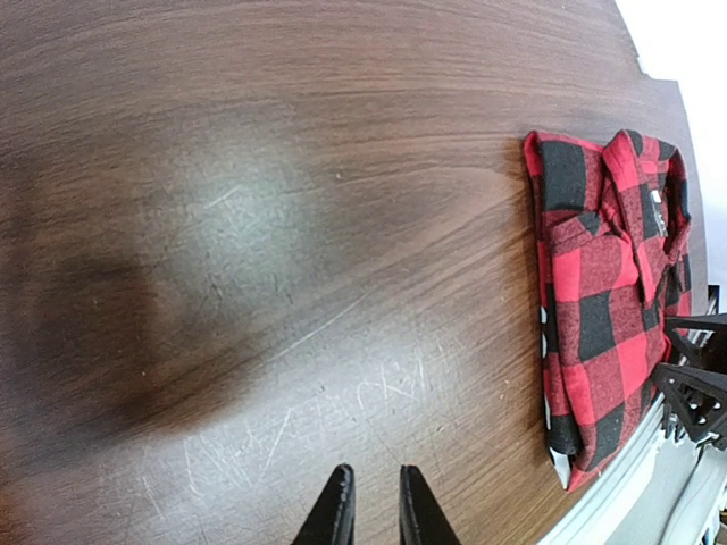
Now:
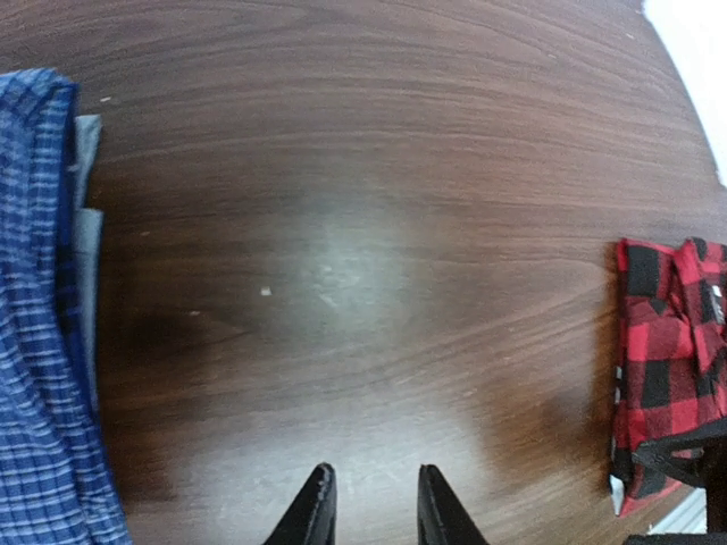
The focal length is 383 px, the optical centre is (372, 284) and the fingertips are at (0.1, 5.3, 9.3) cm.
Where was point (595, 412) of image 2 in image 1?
[520, 369]
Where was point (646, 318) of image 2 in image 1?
[578, 241]
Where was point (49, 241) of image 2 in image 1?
out of view
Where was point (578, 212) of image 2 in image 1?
[475, 99]
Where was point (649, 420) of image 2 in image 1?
[590, 375]
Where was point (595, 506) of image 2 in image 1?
[532, 478]
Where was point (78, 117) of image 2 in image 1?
out of view
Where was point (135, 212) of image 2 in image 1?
out of view
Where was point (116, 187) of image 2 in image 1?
out of view
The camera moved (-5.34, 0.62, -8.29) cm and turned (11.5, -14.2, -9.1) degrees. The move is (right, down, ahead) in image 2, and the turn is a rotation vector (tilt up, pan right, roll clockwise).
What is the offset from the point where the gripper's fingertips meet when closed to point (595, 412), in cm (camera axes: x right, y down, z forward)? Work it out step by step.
In image 1: (520, 369)
Lens distortion: too large to triangulate
Estimated depth ≈ 24.4 cm
Right of the camera ≈ 16.8 cm
Down from the camera ≈ 9.7 cm
From the fingertips = (right, down, depth) - fingertips = (16.8, 9.7, 24.4) - (0.1, 5.3, 9.3) = (16.7, 4.4, 15.1) cm
Is that point where the fingertips would close? no
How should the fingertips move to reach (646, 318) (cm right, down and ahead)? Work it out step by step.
In image 1: (578, 241)
Lens distortion: too large to triangulate
Estimated depth ≈ 23.2 cm
Right of the camera ≈ 20.2 cm
Down from the camera ≈ 2.5 cm
From the fingertips = (right, down, depth) - fingertips = (20.2, 2.5, 23.2) - (0.1, 5.3, 9.3) = (20.1, -2.8, 13.9) cm
Is that point where the fingertips would close? no
